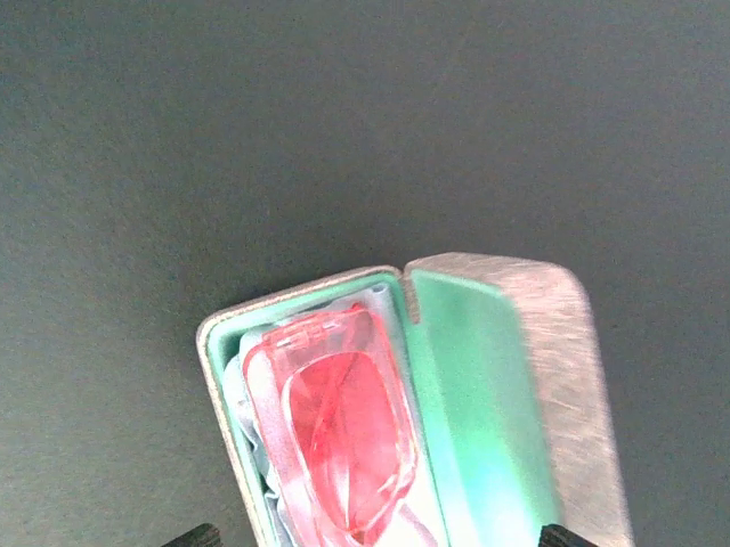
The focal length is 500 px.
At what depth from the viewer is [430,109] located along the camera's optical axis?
0.582 feet

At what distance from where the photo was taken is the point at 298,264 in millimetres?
161

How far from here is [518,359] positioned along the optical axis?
96 millimetres

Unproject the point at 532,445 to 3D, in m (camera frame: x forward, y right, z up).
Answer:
(0.100, 0.034, -0.035)

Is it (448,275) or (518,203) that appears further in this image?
(518,203)

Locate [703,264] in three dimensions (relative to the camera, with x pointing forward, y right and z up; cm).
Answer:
(23.7, 16.5, 0.4)

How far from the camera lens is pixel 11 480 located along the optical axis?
134 mm

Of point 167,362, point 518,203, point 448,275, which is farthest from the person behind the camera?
point 518,203

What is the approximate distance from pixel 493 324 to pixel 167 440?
10.5 cm

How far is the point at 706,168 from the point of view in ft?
0.77

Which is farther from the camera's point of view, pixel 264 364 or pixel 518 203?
pixel 518 203

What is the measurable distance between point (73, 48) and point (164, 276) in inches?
2.64

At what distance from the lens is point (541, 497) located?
102mm

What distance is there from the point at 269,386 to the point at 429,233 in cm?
8.2

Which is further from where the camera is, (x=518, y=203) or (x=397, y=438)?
(x=518, y=203)

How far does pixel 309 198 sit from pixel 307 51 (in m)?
0.05

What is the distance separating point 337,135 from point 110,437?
0.12 metres

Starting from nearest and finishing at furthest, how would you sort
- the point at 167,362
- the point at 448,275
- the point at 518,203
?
the point at 448,275
the point at 167,362
the point at 518,203

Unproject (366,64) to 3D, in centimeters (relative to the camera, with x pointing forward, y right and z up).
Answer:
(16.8, 0.1, 7.1)

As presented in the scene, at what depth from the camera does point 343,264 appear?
6.58 inches

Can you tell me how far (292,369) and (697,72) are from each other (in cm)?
23.7

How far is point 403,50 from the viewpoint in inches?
6.79

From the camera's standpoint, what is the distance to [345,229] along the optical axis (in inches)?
6.57
